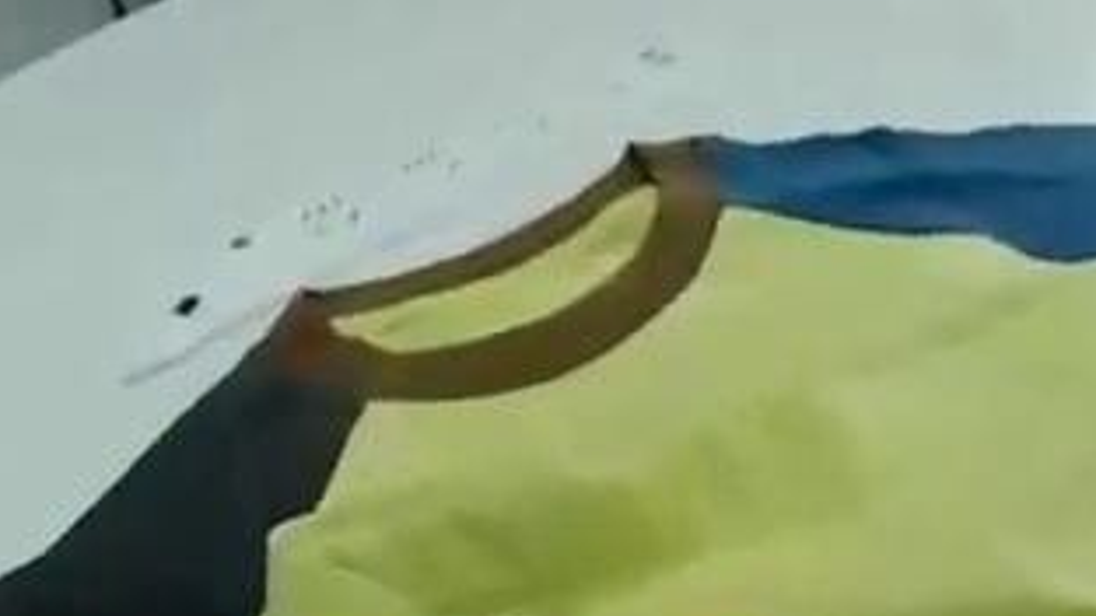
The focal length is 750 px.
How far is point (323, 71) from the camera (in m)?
0.38
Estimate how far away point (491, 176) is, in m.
0.26
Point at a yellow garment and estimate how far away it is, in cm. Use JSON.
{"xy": [1034, 533], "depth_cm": 11.6}
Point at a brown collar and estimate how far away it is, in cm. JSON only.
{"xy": [576, 334], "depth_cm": 19.1}
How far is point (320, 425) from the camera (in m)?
0.18
